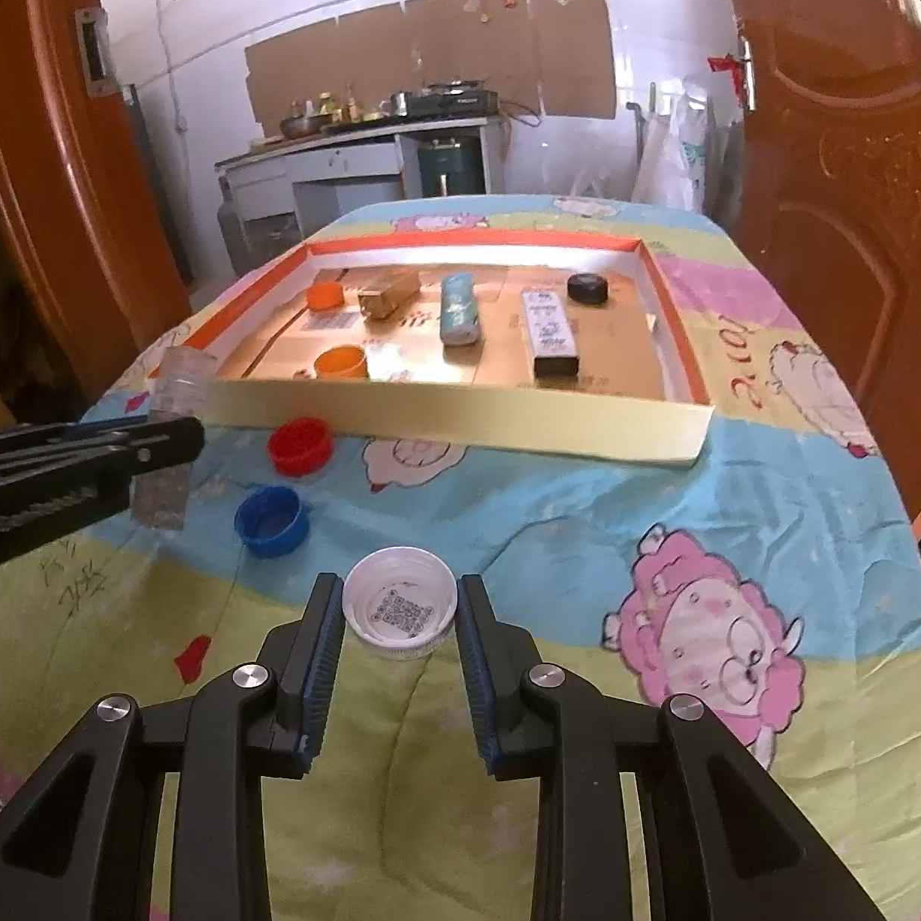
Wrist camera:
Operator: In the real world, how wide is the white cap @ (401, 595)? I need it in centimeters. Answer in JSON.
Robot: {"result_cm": 3.0}
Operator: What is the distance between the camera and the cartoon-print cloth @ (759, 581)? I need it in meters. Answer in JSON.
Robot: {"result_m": 0.131}
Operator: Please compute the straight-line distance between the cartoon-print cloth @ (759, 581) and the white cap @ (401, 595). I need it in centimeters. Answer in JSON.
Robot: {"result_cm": 13.4}
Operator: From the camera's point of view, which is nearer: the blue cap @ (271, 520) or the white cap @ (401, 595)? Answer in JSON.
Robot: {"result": "white cap"}
